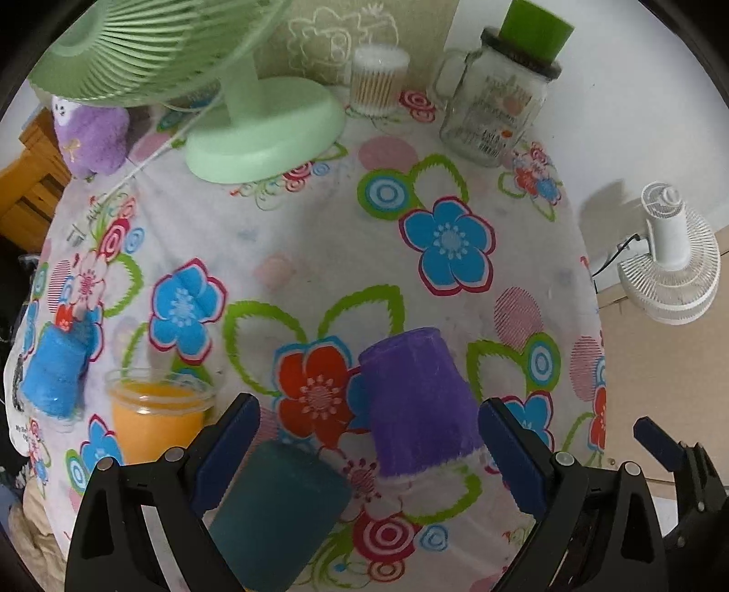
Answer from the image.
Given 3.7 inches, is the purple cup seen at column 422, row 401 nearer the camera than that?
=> nope
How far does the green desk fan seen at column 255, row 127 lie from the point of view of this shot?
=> 8.1 inches
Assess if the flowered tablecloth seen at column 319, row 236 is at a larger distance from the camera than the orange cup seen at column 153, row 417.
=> yep
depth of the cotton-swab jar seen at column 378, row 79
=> 7.9 inches
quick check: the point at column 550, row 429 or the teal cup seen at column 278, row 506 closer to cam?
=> the teal cup seen at column 278, row 506
